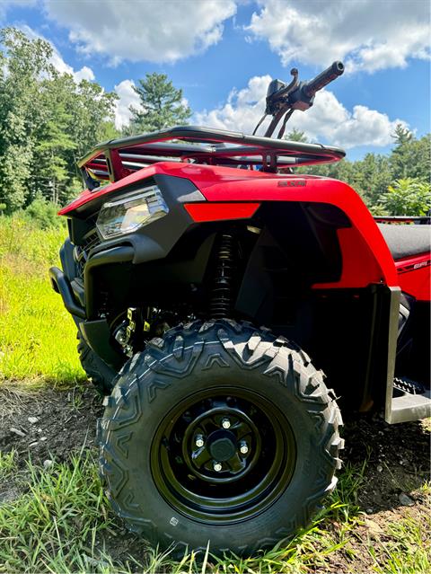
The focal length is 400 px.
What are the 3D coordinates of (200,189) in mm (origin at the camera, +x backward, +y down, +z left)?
(-1361, -335, 51)

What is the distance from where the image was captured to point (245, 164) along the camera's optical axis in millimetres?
2379

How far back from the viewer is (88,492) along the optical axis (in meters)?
1.83

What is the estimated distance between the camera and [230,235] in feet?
5.26

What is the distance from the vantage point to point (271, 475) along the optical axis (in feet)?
5.06

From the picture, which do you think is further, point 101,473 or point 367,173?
point 367,173

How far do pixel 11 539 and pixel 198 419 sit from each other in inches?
36.4

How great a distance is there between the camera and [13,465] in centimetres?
206

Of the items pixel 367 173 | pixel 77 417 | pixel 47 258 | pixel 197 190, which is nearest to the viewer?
pixel 197 190

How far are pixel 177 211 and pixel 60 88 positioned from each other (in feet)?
169

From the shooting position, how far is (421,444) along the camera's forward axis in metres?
2.45

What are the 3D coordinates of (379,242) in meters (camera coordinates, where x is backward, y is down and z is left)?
(-1.59, -0.18, -0.65)

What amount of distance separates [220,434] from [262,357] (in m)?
0.35

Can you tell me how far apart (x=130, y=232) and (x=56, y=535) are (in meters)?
1.29

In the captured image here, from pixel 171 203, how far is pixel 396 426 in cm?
222

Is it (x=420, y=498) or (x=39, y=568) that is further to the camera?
(x=420, y=498)

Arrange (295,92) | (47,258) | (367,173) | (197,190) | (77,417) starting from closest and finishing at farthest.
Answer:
(197,190)
(295,92)
(77,417)
(47,258)
(367,173)

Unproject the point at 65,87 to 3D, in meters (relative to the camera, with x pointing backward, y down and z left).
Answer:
(-46.22, -23.17, 17.48)

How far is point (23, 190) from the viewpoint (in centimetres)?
3597

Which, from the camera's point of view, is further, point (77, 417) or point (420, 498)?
point (77, 417)

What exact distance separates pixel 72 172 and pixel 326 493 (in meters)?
47.9

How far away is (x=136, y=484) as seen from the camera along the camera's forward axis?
142cm

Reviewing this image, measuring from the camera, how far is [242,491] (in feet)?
5.18
